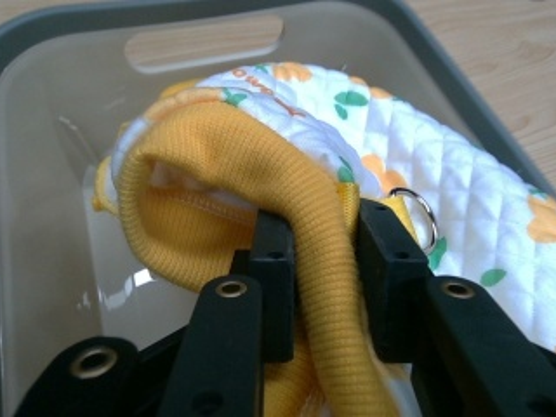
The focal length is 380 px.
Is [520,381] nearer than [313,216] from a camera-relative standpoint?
Yes

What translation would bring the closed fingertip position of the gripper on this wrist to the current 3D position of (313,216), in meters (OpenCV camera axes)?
(-0.004, -0.006, -0.030)

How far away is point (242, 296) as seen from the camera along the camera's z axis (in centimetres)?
6.8

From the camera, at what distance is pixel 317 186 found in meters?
0.084

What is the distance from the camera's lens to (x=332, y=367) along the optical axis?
0.254 feet

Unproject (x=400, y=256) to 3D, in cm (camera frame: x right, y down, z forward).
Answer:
(2.5, 1.0, 7.5)

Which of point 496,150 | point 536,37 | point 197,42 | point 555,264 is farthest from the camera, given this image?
point 536,37

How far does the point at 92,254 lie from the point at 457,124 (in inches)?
7.56

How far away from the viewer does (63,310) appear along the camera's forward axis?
154 mm

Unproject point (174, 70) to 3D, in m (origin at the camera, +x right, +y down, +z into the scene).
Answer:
(-0.054, -0.073, 0.199)

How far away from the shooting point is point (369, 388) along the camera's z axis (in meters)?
0.076

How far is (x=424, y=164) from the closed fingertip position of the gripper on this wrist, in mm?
46

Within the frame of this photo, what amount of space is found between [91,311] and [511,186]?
0.603 ft

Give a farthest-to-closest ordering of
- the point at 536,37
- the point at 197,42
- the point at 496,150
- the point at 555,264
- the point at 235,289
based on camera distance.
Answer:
the point at 536,37
the point at 197,42
the point at 496,150
the point at 555,264
the point at 235,289

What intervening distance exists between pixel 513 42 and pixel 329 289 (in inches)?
14.03

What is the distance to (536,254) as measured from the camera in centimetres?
9.6

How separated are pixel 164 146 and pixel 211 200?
19 mm

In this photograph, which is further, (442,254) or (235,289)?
(442,254)

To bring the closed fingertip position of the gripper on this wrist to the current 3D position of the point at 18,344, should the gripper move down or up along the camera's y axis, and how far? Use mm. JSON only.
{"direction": "down", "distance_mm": 35}

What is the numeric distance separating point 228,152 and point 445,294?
0.053 meters

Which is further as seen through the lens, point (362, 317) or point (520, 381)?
point (362, 317)

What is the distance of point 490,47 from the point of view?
0.320m

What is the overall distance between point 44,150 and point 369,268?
166mm

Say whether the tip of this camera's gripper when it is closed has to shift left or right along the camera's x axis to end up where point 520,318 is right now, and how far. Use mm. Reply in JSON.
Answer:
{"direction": "right", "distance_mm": 48}

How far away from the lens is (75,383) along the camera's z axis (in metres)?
0.054

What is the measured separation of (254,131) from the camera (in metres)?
0.084

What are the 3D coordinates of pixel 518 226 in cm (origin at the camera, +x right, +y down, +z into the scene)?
(6.5, 0.5, 10.1)
